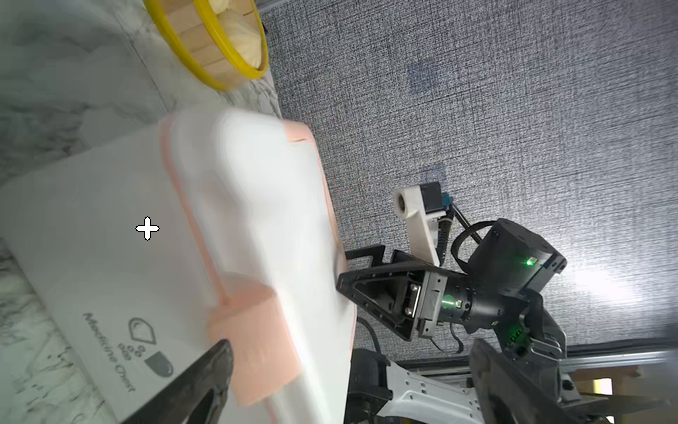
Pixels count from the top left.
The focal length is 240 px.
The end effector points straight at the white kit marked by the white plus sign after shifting 10 cm to the left and 3 cm up.
